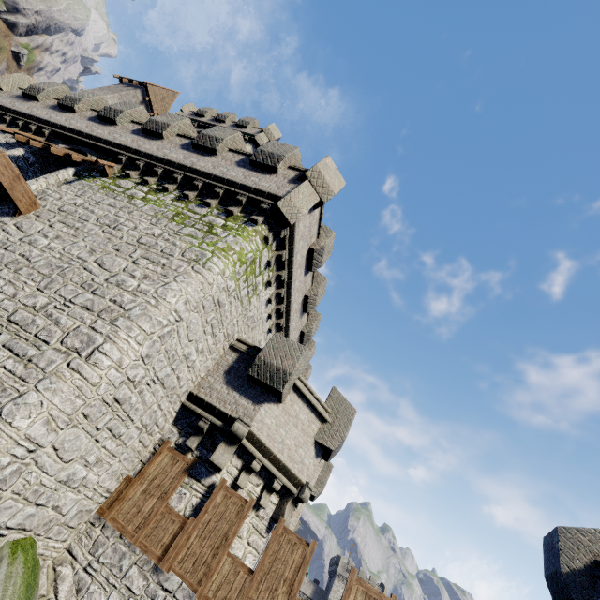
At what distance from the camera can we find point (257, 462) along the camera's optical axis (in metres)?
9.18

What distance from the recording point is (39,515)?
6.18m

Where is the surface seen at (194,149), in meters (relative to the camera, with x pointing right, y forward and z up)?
(-4.59, 13.05, 6.54)

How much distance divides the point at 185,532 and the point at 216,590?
1428 mm

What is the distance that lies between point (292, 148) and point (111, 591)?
47.9 feet

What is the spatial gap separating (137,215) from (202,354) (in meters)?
5.21

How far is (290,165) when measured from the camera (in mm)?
12297

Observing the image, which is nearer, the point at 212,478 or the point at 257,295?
the point at 212,478

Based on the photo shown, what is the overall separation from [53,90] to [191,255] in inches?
650

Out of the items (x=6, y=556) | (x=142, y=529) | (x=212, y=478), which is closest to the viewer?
(x=6, y=556)

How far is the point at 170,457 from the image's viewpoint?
28.7 ft

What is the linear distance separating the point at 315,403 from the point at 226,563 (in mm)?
5024

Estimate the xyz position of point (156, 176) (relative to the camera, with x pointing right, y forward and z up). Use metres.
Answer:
(-5.66, 11.80, 4.85)

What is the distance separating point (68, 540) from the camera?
286 inches

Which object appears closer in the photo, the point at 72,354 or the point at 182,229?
the point at 72,354

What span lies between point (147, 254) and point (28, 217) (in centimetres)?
458

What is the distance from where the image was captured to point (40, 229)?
922 cm

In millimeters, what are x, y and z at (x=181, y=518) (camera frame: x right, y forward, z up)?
(-3071, 7770, -5669)

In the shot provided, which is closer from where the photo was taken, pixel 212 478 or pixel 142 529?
pixel 142 529

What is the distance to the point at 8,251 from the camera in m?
8.41

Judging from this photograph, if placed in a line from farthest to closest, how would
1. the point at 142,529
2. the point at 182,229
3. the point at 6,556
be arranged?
the point at 182,229 → the point at 142,529 → the point at 6,556

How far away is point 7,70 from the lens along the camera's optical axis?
71.6m

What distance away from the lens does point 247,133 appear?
90.5 feet
